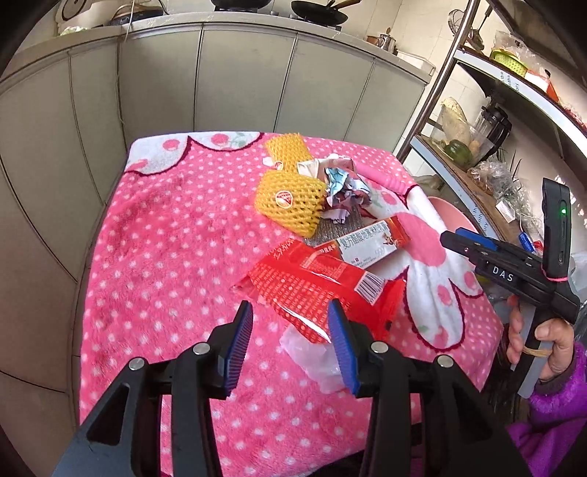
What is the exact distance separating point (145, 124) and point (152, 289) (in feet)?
3.417

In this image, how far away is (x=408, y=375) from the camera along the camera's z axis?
0.061 meters

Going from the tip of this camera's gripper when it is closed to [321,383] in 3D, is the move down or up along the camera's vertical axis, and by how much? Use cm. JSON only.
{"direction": "down", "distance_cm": 7.0}

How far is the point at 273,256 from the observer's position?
189mm

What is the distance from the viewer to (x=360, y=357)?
71mm

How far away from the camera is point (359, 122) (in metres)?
1.049

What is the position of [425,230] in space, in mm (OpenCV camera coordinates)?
(217, -31, 323)

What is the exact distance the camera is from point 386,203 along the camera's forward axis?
342mm

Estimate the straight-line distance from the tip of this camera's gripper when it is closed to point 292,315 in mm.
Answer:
20

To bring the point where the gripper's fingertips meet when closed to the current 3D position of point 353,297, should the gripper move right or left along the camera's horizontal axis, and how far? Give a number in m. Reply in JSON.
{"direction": "right", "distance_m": 0.042}

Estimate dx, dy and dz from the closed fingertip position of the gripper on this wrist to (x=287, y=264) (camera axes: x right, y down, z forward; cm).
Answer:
(-0.3, -2.3, 4.6)

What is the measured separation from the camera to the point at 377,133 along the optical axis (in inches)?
44.27

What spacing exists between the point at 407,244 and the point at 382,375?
0.271m

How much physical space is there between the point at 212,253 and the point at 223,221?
4.4 centimetres

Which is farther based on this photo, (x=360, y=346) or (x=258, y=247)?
(x=258, y=247)

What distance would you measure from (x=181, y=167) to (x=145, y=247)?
5.56 inches

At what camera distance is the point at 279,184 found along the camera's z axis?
0.752ft

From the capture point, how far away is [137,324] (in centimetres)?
14.8

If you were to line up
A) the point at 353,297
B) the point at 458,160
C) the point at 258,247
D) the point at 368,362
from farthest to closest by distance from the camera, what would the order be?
the point at 458,160 > the point at 258,247 > the point at 353,297 > the point at 368,362

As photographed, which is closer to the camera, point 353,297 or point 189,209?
point 353,297

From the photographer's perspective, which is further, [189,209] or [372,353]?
[189,209]

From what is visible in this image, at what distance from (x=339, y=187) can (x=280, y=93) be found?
36.06 inches

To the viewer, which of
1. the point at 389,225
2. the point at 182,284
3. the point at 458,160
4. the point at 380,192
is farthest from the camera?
the point at 458,160

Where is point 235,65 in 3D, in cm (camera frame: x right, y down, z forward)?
(-23.6, -77.2, 69.4)

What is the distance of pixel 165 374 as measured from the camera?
0.214 ft

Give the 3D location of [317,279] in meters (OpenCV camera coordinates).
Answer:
(0.019, 0.021, 0.159)

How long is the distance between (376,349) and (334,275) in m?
0.090
